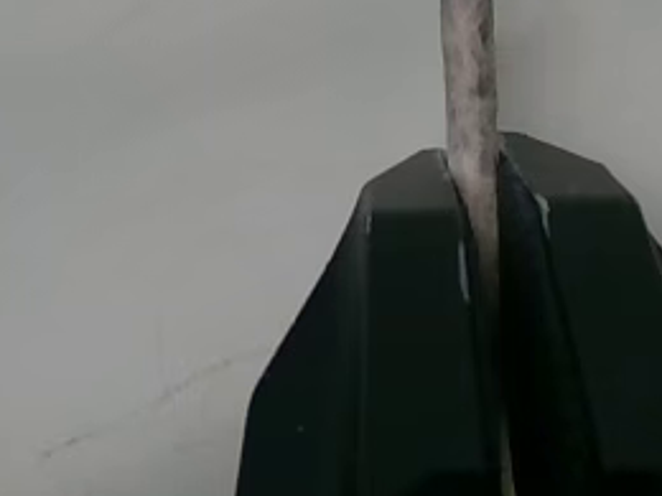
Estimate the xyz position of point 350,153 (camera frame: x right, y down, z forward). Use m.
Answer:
(0.002, -0.010, 0.103)

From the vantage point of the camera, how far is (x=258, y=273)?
103 millimetres

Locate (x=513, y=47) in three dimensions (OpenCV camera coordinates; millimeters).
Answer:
(19, -21, 103)

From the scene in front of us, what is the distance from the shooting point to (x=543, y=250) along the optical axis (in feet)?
0.237

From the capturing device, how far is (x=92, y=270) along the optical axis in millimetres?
106

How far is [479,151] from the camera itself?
93mm

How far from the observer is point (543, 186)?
0.079 meters

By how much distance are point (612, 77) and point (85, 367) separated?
0.062m

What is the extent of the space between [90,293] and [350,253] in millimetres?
39

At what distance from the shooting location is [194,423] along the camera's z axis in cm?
10.1

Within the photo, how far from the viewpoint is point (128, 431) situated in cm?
10.2

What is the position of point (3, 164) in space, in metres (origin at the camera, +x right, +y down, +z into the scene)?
(-0.036, -0.009, 0.110)

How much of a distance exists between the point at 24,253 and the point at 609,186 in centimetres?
6.2

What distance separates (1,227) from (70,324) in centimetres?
1.3

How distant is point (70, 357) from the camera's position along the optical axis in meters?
0.104

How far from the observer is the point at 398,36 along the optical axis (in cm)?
10.5
